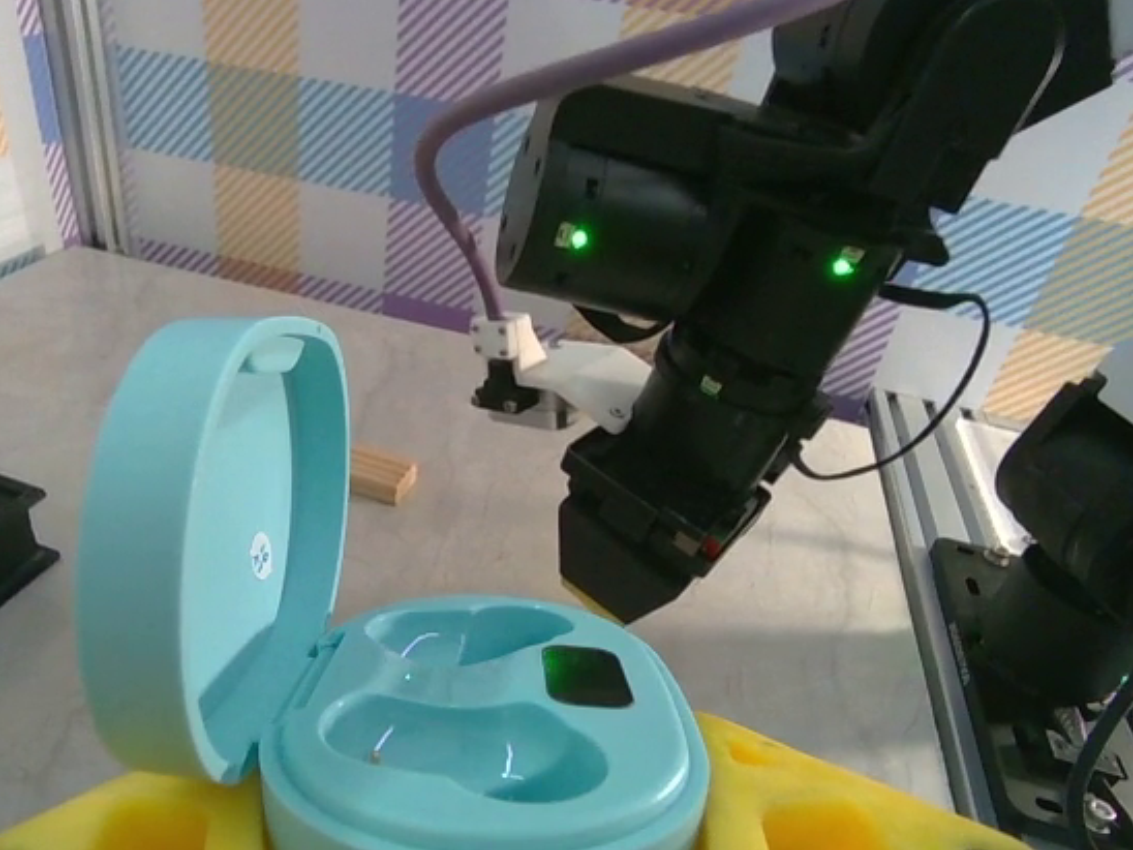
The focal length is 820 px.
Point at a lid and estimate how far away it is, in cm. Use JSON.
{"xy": [187, 435], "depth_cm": 5.3}
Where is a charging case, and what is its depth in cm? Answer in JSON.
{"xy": [480, 766], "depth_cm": 7.2}
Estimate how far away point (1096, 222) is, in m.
0.576
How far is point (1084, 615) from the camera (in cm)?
36.2
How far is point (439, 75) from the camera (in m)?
0.653
